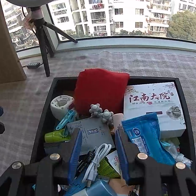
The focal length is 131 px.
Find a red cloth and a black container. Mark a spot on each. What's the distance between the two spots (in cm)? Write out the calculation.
Red cloth: pixel (100, 90), depth ≈ 26.2 cm
Black container: pixel (43, 113), depth ≈ 27.0 cm
Offset in the image plane ≈ 13.5 cm
Depth offset = 27.0 - 26.2 = 0.8 cm
Distance = √(offset in the image plane² + depth offset²) = √(13.5² + 0.8²) = 13.5 cm
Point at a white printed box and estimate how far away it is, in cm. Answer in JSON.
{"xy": [153, 105], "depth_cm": 24.2}
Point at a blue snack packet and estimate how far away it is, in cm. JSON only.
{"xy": [147, 139], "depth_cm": 19.7}
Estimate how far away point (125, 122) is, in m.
0.215
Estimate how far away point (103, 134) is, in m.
0.223
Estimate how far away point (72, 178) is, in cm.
6.9
